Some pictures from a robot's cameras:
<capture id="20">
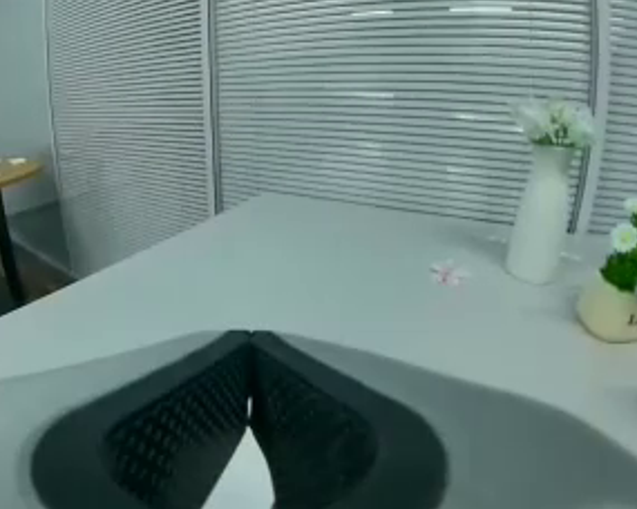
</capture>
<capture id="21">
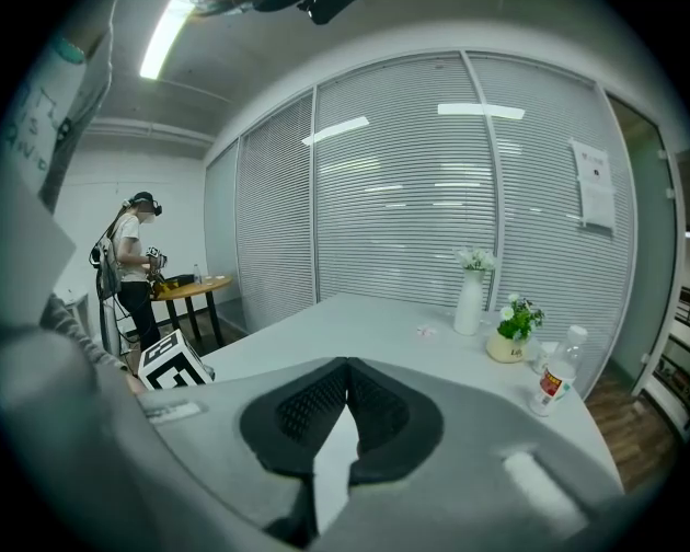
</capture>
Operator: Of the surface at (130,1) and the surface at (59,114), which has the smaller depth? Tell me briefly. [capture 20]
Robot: The surface at (130,1) sits closer.
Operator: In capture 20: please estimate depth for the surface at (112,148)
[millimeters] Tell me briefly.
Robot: I'd estimate 1253 millimeters.
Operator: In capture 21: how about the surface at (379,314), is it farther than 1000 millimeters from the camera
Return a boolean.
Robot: false
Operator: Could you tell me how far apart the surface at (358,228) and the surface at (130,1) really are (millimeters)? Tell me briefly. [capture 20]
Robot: 1214 millimeters
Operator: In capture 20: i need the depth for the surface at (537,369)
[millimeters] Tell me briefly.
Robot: I'd say 411 millimeters.
